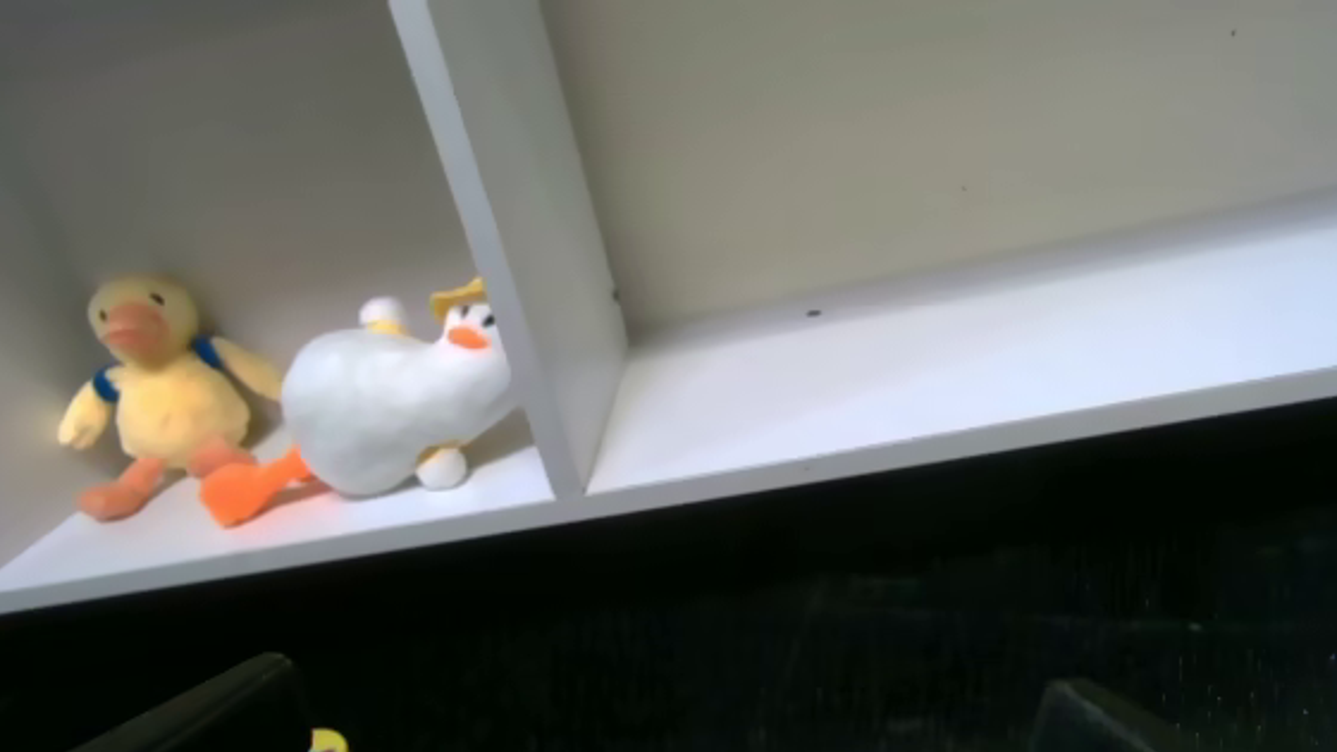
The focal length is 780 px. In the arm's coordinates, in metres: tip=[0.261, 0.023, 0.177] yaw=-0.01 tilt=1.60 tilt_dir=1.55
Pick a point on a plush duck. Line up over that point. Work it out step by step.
Plush duck: at (175, 404)
Where the gripper would land: below the picture
Offset right in the picture ≈ -0.293 m
Offset up in the picture ≈ 0.304 m
Picture right, in the arm's axes = (cos(yaw), sin(yaw)) = (cos(-0.01), sin(-0.01)) = (1.000, -0.010)
Picture up, in the arm's axes = (-sin(yaw), cos(yaw)) = (0.010, 1.000)
Move = offset right * picture right + offset up * picture up = -0.293 * (1.000, -0.010) + 0.304 * (0.010, 1.000) = (-0.290, 0.307) m
Goal = tip + move = (0.261, 0.023) + (-0.290, 0.307) = (-0.029, 0.330) m
Length of the move = sqrt((-0.290)^2 + 0.307^2) = 0.422 m
Lined up already (within 0.02 m)? 0.422 >= 0.02, so no
